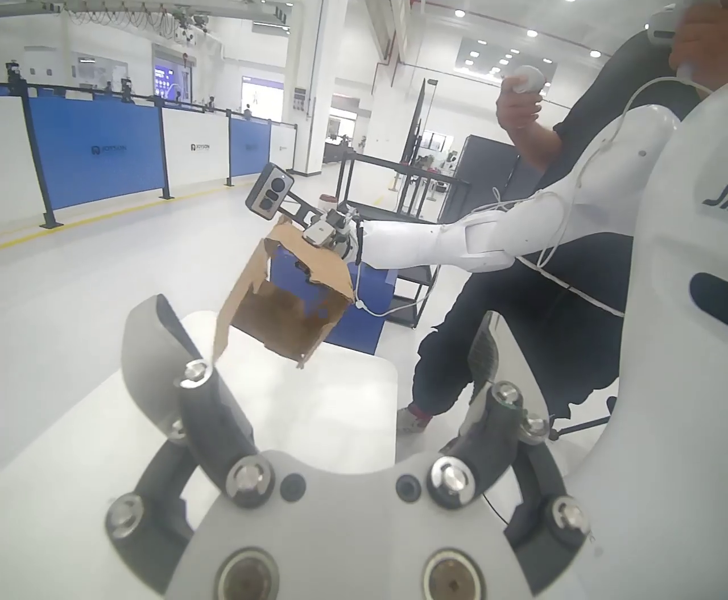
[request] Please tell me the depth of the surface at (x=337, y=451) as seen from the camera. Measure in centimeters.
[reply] 50.4 centimeters
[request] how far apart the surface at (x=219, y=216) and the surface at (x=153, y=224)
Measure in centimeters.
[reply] 74.5 centimeters
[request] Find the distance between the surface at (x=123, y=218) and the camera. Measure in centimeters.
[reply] 277.7 centimeters
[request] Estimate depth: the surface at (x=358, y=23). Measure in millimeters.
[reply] 5590 millimeters
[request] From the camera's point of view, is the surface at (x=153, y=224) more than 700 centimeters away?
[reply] No
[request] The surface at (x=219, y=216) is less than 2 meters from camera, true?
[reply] No
